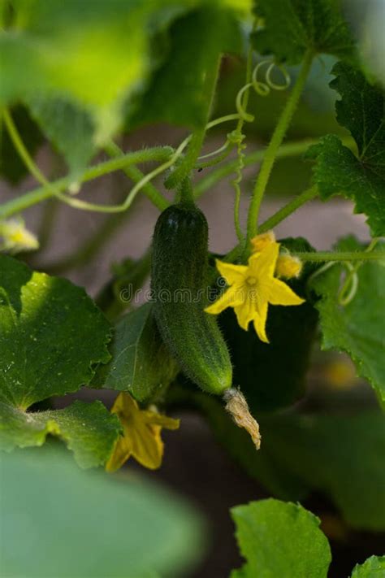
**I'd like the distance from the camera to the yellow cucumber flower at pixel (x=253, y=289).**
Its depth is about 59.2 centimeters.

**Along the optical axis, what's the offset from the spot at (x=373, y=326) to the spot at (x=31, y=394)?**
Depth difference is -11.6 centimeters.

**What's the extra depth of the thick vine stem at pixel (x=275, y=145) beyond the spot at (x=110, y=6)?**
It's 17.1 centimeters deeper.

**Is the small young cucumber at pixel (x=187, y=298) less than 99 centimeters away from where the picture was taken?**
yes

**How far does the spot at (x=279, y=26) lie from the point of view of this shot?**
The depth is 59.0 centimeters.

